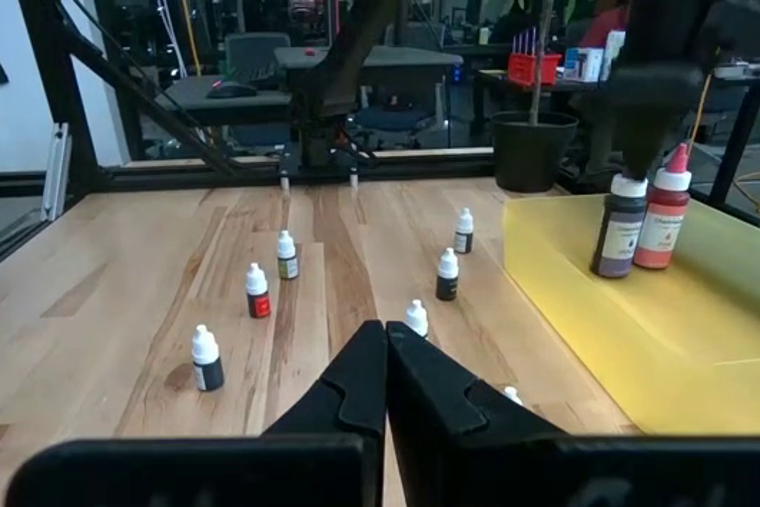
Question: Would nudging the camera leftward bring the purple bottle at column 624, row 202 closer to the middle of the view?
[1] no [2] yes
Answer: [1] no

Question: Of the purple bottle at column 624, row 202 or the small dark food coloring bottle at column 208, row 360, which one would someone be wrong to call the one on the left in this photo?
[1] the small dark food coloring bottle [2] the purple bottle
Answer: [2] the purple bottle

